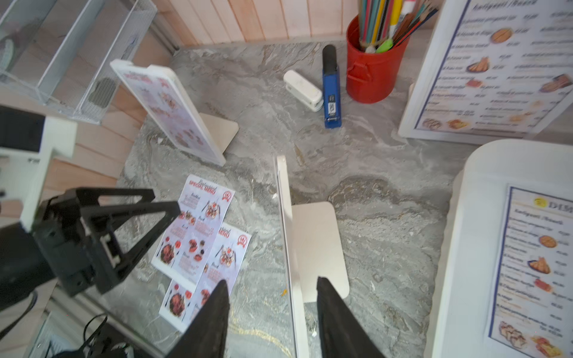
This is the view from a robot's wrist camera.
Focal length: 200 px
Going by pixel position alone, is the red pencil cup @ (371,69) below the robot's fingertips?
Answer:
no
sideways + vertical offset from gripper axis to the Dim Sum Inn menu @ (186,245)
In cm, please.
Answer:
left 20.1, down 23.9
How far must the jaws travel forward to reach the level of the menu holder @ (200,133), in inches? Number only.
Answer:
12.6
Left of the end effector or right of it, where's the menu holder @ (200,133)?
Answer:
left
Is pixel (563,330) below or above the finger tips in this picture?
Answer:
below
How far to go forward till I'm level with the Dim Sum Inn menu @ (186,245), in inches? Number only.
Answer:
10.7
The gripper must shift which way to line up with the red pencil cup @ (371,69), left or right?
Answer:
right
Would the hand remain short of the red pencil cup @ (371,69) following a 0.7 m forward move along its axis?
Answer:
no
